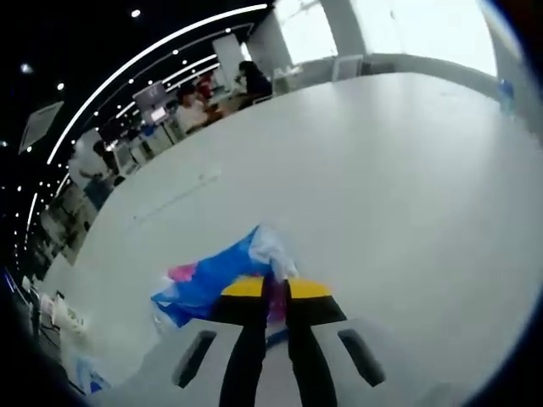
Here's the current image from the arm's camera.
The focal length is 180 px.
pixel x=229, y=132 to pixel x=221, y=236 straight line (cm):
43.9
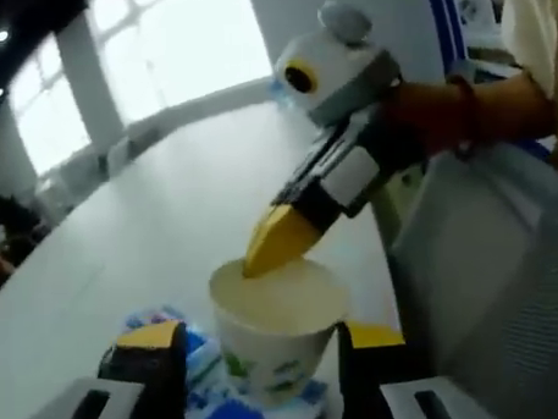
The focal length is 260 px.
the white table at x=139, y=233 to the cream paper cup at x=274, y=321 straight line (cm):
56.1
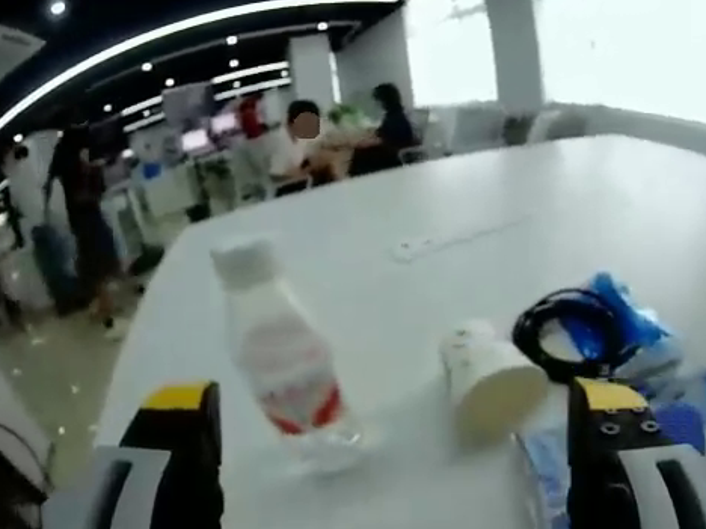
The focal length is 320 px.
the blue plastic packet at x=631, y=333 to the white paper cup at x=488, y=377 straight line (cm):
17.4
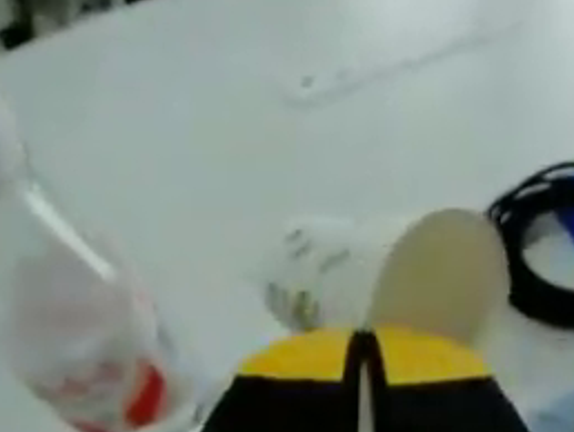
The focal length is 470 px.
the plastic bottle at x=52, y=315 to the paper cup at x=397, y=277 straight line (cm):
9.6
